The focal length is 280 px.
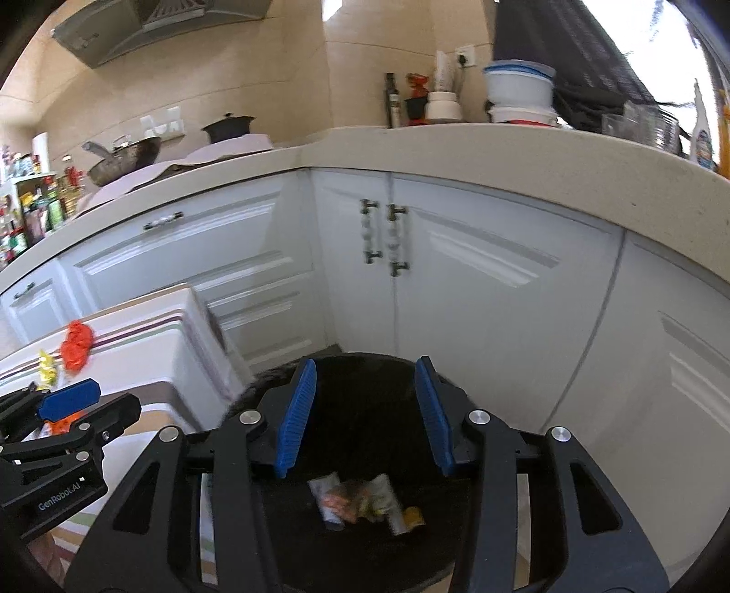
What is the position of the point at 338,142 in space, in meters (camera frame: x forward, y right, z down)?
(0.464, -0.052, -0.281)

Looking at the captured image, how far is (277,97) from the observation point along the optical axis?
99.5 cm

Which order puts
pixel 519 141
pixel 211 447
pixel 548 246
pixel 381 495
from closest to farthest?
pixel 211 447, pixel 519 141, pixel 548 246, pixel 381 495

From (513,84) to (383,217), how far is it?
0.458 m

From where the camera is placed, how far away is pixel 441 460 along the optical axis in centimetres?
6.9

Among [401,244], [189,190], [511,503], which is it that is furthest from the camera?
[189,190]

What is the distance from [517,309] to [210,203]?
2.334 feet

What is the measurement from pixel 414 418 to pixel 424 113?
0.857 meters

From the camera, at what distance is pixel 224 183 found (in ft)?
1.999

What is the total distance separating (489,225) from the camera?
27.9 cm

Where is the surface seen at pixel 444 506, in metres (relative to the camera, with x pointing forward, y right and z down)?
(0.268, 0.097, 0.263)

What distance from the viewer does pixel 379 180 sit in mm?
435

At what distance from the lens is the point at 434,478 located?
293mm

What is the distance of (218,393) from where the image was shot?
0.328 metres

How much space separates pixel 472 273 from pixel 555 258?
4.63 inches

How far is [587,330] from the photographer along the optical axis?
0.663 ft

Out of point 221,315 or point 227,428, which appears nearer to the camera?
point 227,428

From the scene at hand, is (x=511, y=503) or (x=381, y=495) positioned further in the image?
(x=381, y=495)

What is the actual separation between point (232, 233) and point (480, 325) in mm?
650

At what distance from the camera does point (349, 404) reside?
13.28 inches

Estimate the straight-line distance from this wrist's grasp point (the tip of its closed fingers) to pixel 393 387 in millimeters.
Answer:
198

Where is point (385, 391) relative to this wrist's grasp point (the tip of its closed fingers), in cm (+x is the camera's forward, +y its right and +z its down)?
(18.9, 2.1, 7.8)

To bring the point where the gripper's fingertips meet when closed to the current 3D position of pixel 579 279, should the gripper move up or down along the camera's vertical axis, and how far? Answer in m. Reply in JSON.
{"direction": "up", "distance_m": 0.050}

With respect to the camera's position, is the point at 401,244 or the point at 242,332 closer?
the point at 401,244

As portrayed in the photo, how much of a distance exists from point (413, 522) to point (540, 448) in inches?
12.14

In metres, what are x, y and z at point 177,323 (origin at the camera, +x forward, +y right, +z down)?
(0.290, -0.234, 0.035)

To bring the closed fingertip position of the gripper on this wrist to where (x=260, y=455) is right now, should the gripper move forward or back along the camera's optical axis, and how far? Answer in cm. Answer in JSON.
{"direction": "back", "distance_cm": 6.6}
